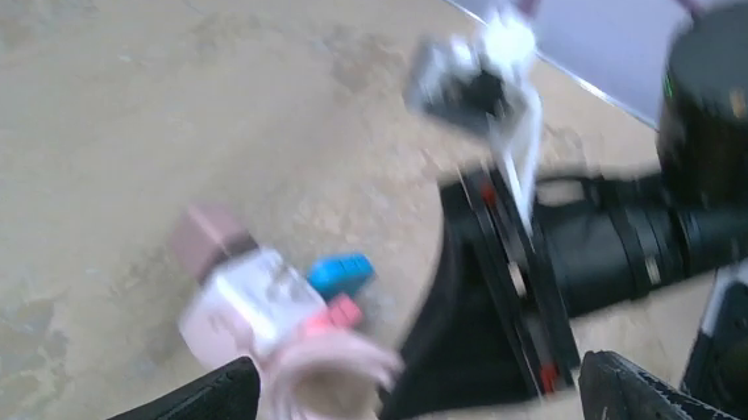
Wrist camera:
Tell me if the blue plug is further right than the fingers. Yes or no?
no
In the direction the gripper is pointing, how far off is the blue plug? Measure in inches. Reply in plain English.
The blue plug is 6.6 inches ahead.
